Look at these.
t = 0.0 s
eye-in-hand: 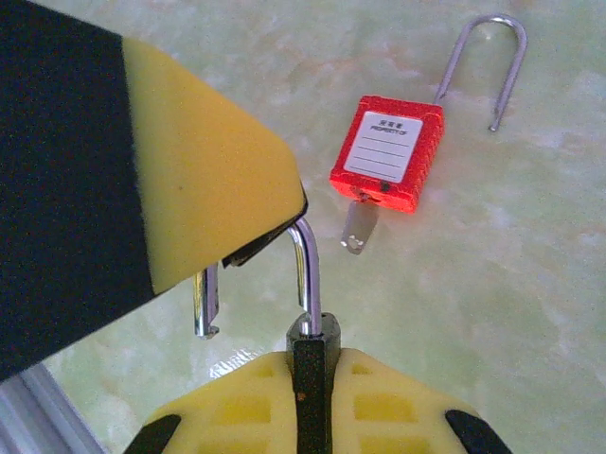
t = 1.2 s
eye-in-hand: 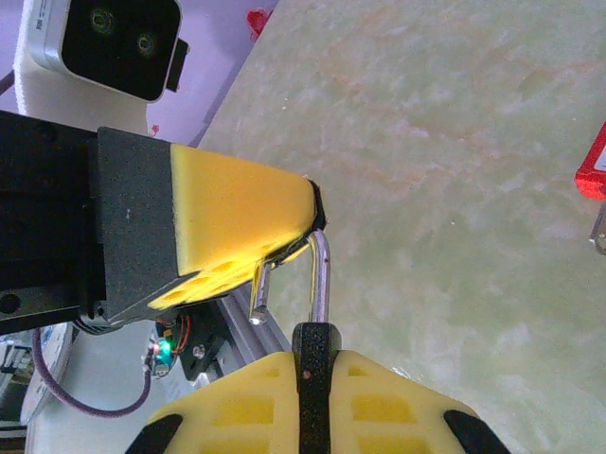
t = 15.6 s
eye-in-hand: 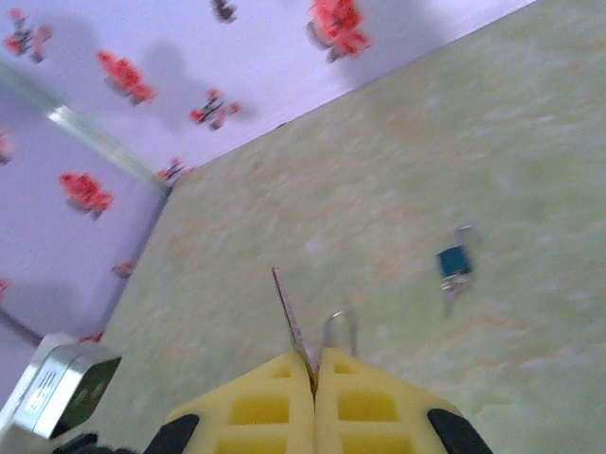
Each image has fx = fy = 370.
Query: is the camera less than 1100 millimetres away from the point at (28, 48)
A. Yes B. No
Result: A
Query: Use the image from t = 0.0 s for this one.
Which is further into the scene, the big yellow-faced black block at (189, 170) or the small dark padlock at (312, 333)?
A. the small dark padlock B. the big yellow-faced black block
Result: A
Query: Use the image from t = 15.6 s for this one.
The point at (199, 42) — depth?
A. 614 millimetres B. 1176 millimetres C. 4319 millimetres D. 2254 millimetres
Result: A
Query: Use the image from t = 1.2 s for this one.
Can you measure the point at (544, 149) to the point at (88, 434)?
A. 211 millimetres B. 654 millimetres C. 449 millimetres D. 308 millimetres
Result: B
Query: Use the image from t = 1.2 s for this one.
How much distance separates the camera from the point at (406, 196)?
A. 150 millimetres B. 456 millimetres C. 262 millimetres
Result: C
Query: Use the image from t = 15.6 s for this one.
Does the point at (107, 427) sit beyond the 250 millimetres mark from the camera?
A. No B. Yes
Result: B
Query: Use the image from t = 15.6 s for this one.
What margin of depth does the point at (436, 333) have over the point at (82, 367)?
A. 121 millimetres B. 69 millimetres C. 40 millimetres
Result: A
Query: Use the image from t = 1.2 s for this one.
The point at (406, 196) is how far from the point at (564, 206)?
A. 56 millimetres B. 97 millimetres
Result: B
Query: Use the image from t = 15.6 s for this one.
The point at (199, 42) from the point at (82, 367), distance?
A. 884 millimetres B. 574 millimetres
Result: B
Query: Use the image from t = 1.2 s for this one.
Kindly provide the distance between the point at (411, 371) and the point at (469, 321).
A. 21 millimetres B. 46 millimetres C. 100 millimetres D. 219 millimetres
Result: B
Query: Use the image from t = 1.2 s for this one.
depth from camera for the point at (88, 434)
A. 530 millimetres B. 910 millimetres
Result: A
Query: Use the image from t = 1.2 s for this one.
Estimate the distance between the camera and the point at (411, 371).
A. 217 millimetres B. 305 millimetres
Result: A
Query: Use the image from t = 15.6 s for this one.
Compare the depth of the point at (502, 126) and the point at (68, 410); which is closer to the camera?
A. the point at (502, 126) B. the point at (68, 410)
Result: B
